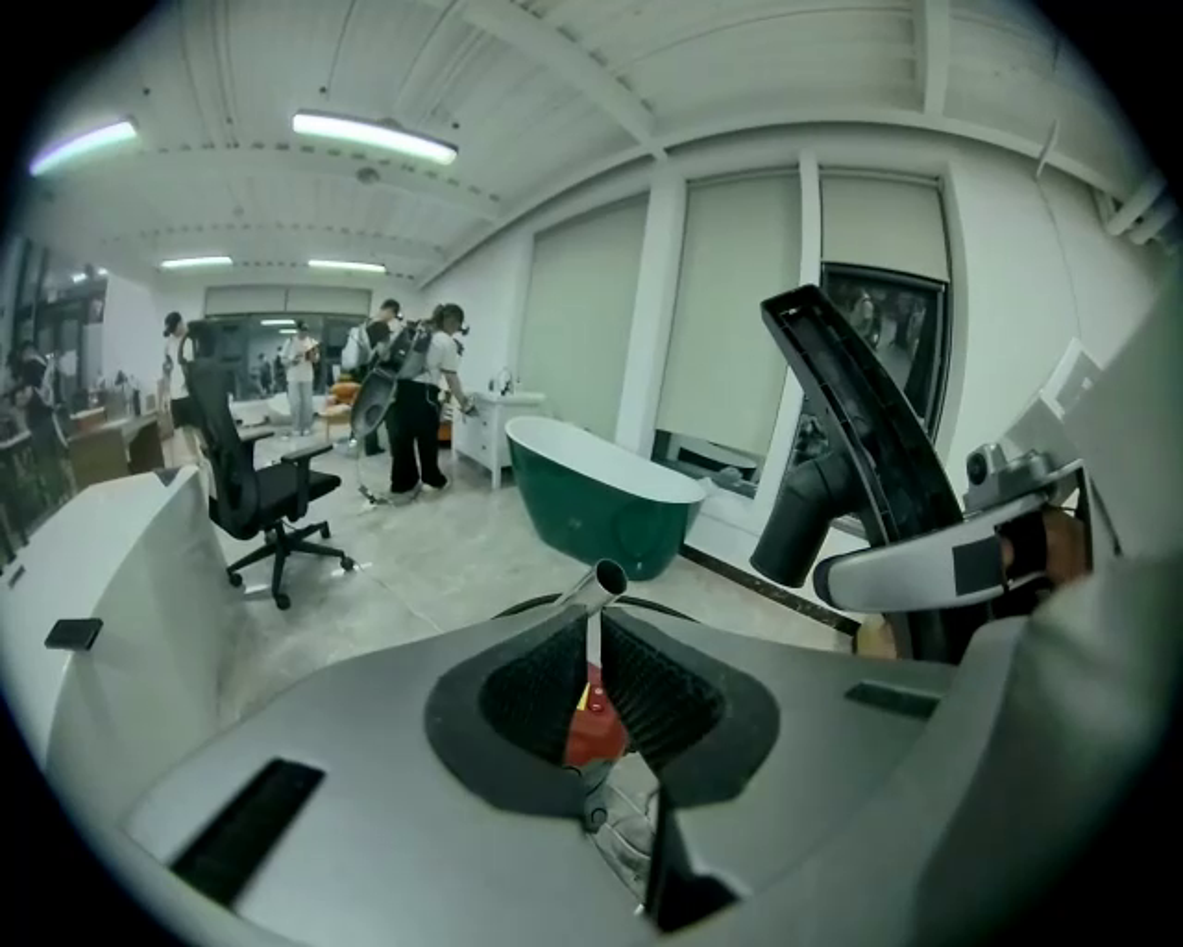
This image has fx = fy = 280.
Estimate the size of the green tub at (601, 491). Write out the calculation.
Real size ~ 101.0 cm
Opposite edges: (512, 464), (682, 541)
Size in the image = sqrt((682 - 512)**2 + (541 - 464)**2) = 187 px
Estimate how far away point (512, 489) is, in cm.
235.8
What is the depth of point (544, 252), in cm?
244.2
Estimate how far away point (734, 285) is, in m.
1.427
